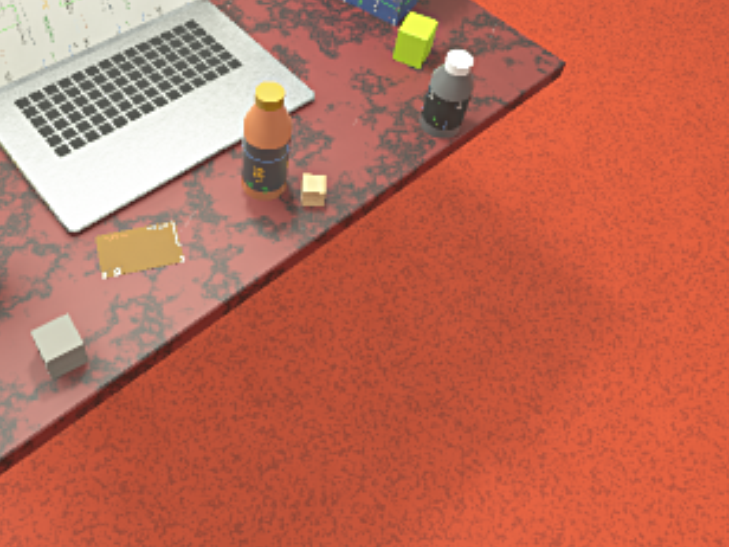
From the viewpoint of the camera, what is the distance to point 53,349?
0.692m

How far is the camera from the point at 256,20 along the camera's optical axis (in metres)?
1.023

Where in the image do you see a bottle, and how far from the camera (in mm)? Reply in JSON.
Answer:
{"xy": [448, 95], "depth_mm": 889}

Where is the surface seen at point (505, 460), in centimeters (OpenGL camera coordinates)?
(24.0, -31.7, -144.3)

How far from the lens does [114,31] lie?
3.072 ft

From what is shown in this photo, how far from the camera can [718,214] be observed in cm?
183.0

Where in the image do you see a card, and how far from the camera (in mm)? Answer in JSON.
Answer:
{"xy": [138, 249], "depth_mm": 801}

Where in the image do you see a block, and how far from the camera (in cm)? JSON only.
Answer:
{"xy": [415, 39], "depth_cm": 97.5}

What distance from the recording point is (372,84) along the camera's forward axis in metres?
0.986

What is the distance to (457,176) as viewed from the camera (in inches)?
70.14

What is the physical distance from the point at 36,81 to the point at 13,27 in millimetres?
76

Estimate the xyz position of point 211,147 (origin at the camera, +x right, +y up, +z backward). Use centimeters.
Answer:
(-17.8, 14.7, -87.5)

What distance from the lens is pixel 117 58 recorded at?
36.61 inches

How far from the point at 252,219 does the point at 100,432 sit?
0.692m

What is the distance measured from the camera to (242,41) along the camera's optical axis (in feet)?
3.212
